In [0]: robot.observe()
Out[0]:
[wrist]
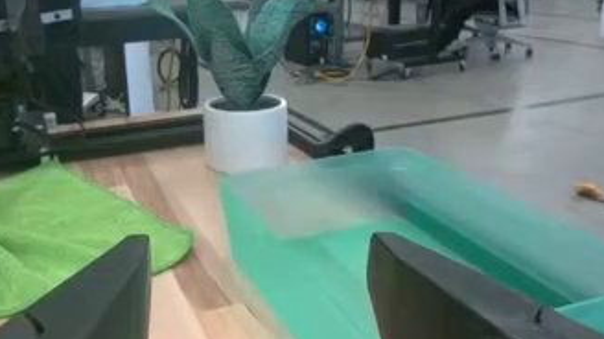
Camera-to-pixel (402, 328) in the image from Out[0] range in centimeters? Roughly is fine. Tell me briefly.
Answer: Around 10 cm.
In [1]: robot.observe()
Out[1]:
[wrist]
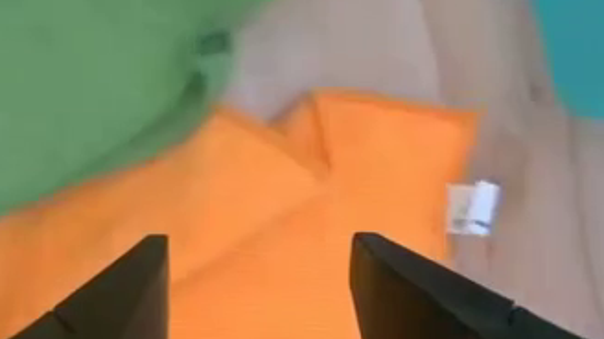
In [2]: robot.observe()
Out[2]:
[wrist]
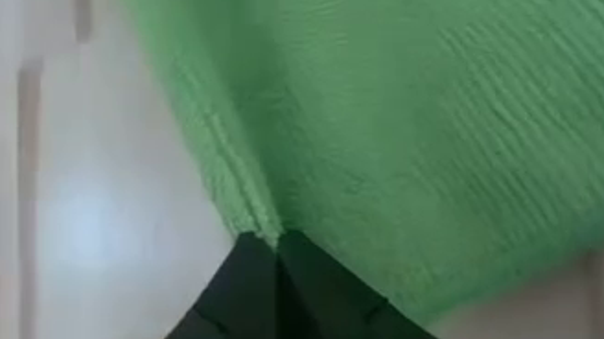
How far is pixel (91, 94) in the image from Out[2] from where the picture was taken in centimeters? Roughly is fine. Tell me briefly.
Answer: About 18 cm.
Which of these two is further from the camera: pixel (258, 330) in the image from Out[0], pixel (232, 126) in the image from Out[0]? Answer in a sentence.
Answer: Pixel (232, 126) in the image from Out[0] is deeper.
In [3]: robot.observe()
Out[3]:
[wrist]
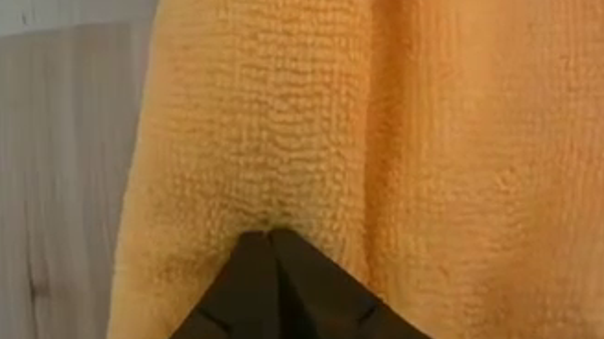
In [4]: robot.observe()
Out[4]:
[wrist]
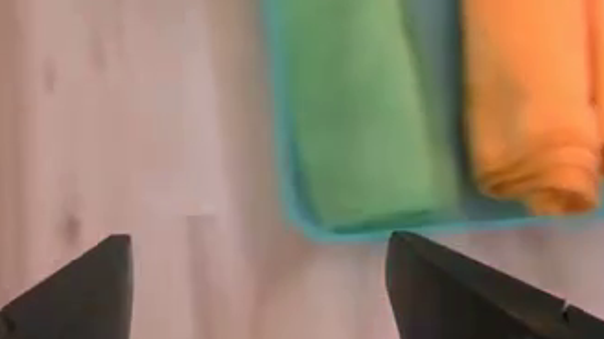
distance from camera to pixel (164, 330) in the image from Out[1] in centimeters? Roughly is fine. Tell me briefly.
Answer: 9 cm, roughly.
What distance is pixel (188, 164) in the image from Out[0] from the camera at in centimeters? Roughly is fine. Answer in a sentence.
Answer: It's about 71 cm away.
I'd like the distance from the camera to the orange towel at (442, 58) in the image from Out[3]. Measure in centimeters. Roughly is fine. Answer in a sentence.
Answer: The depth is 12 cm.
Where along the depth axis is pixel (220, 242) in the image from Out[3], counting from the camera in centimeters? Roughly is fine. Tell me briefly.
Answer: Depth: 11 cm.
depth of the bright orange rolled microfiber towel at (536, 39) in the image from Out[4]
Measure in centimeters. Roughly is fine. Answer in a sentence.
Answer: I'd estimate 27 cm.
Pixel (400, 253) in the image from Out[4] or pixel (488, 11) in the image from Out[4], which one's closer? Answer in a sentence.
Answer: Pixel (400, 253) in the image from Out[4] is nearer the lens.
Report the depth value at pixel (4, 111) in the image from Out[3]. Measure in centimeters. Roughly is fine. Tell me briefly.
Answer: 13 cm from the camera.
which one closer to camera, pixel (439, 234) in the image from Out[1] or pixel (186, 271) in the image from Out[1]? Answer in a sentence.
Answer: The nearer one is pixel (186, 271) in the image from Out[1].
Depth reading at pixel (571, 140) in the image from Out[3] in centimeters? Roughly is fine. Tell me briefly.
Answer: Approximately 12 cm.
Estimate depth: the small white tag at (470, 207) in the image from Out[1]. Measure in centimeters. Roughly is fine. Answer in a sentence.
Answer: That's 27 cm.
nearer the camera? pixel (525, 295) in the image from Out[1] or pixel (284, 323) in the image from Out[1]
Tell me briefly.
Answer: Pixel (284, 323) in the image from Out[1].
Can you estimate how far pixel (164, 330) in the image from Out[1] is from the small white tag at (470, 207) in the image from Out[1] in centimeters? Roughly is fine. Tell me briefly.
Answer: approx 20 cm
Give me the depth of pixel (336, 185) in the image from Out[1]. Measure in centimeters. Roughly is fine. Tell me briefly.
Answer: Close to 24 cm.
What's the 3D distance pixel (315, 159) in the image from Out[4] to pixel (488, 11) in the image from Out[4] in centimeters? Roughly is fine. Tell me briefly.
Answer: About 11 cm.
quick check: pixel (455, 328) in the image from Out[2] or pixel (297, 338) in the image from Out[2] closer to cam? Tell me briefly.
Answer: Pixel (297, 338) in the image from Out[2], I think.
